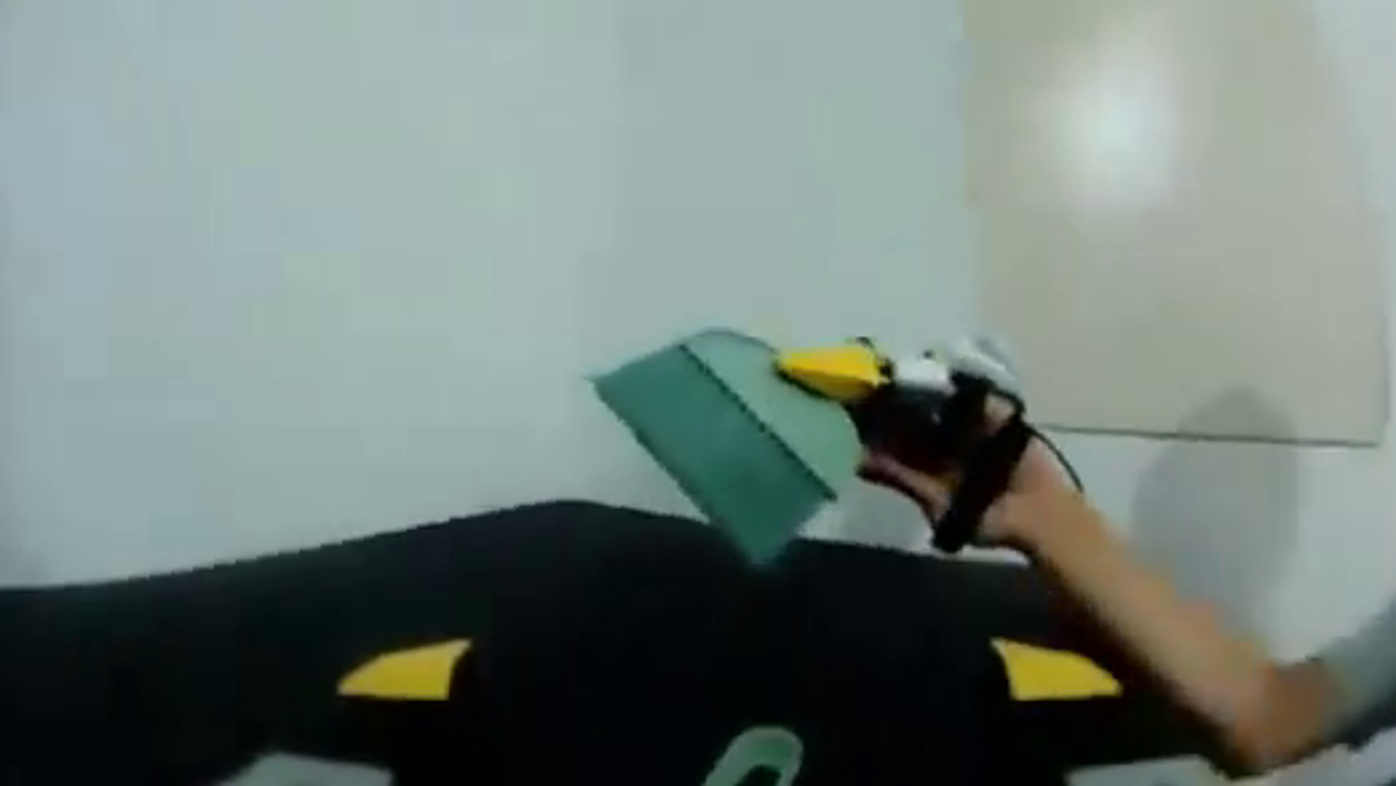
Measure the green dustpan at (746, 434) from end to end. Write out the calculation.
Real size ≈ 10.9 cm
Edges: (664, 347), (817, 508)
Size in pixels = √((817 − 664)² + (508 − 347)²) = 222 px
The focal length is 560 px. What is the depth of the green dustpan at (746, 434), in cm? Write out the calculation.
Distance from the camera = focal length × real size / size in pixels = 560 × 10.9 / 222 = 27.5 cm
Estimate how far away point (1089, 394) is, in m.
0.53
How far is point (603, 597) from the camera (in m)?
0.40
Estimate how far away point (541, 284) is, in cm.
68.1
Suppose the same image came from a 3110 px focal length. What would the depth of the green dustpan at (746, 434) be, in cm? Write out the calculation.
Distance from the camera = focal length × real size / size in pixels = 3110 × 10.9 / 222 = 152.7 cm
